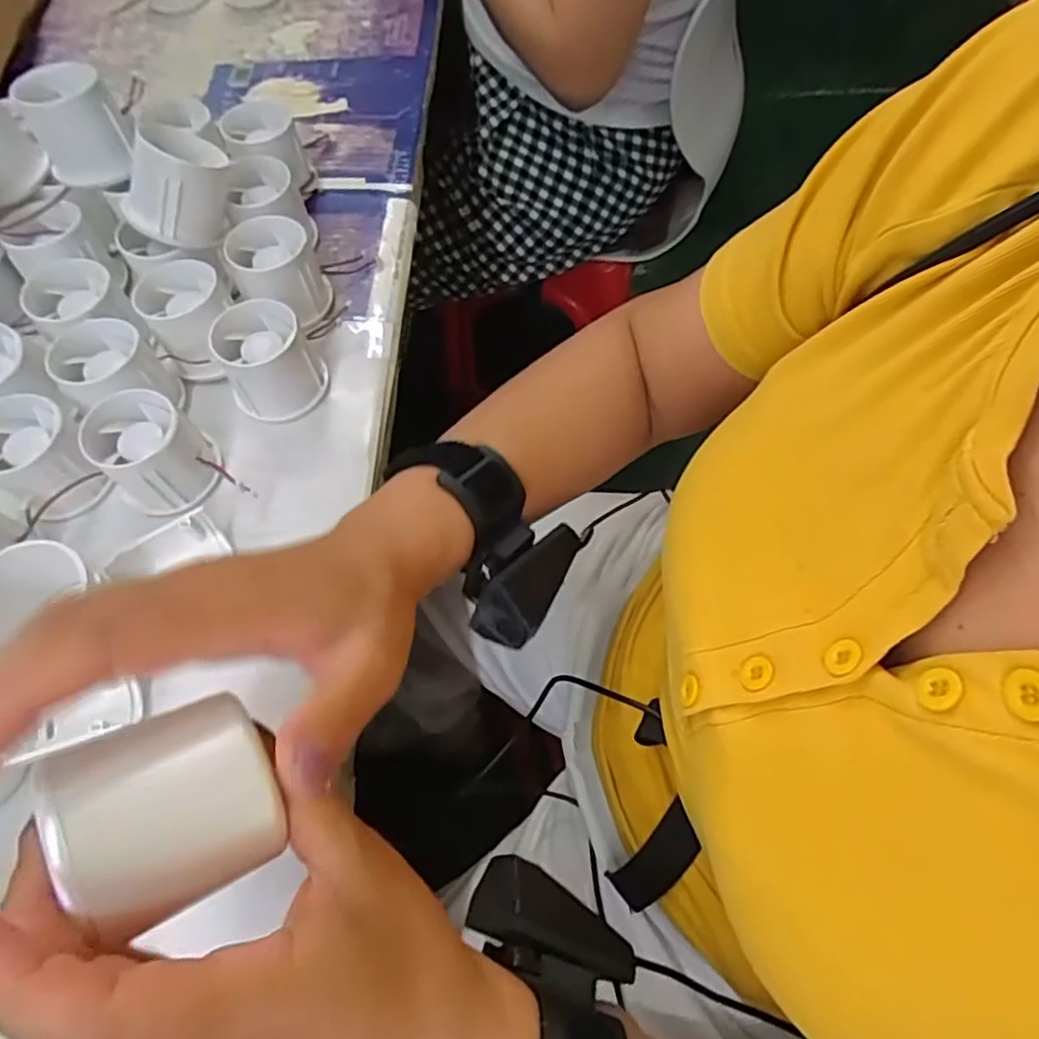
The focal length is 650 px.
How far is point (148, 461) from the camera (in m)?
0.348
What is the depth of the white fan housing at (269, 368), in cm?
39.7
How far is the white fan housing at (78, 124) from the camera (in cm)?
41.3
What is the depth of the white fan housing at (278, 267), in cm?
42.9
